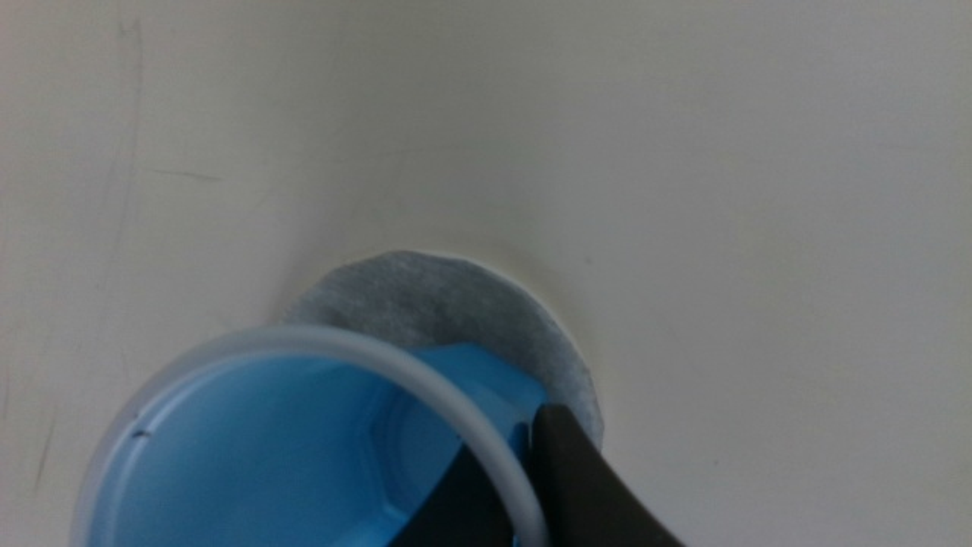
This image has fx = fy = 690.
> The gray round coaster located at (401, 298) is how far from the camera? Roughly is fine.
Roughly 7 inches.
